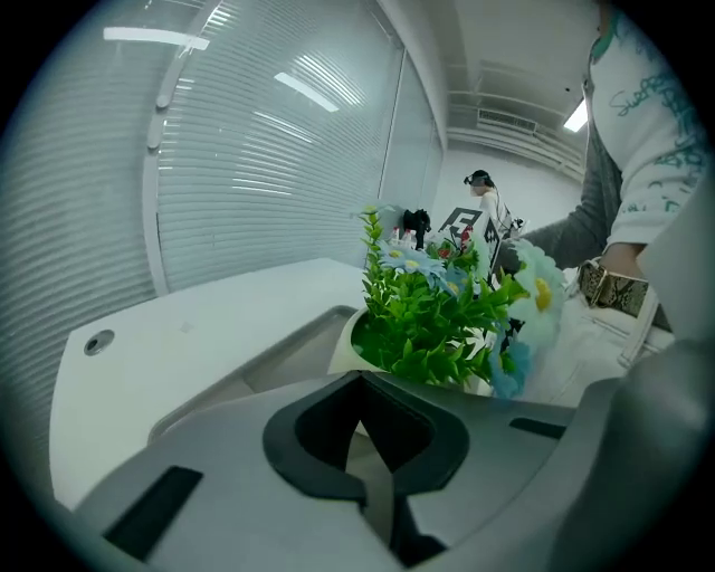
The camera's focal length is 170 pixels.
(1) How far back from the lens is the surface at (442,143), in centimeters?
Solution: 205.0 cm.
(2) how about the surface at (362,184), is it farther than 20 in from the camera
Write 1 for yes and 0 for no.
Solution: 1
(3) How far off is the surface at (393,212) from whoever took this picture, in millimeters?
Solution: Estimated at 1345 mm.
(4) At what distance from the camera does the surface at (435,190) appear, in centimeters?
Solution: Its depth is about 246.0 cm.
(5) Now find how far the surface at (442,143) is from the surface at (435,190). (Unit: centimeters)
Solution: 80.5 cm or so.
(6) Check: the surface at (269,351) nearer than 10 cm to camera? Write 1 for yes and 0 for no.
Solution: 0
